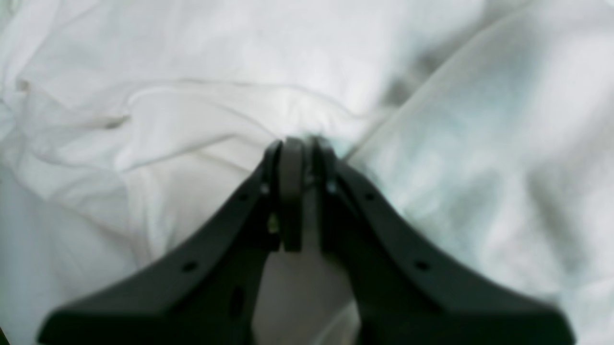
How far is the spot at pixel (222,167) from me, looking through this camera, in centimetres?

12.7

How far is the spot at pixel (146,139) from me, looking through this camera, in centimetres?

12.9

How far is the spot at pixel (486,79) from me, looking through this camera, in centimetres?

10.5

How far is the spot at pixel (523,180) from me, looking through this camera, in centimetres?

10.5

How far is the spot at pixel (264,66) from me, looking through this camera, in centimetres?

12.7

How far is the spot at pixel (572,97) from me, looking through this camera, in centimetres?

10.0

